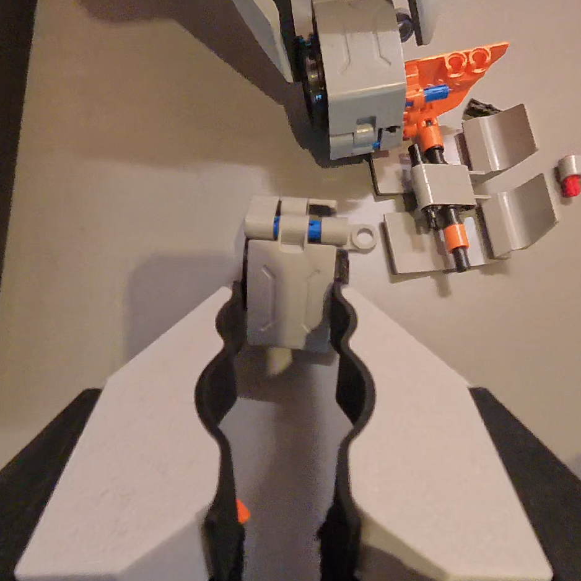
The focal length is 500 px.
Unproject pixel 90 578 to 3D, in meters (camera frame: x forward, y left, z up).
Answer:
(0.059, 0.025, -0.036)

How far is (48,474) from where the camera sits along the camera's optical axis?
0.240ft

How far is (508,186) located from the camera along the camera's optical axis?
0.650ft

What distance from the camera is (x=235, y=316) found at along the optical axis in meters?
0.120

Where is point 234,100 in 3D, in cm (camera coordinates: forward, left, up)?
(20.1, 2.2, 7.2)

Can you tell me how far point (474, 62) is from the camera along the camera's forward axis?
17.6 centimetres

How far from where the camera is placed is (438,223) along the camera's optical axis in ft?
0.592

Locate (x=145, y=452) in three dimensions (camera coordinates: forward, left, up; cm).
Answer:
(7.7, 2.3, -2.6)

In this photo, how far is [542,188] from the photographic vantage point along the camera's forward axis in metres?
0.179

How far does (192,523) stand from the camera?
2.58 inches

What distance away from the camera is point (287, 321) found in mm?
144

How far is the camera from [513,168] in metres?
0.200
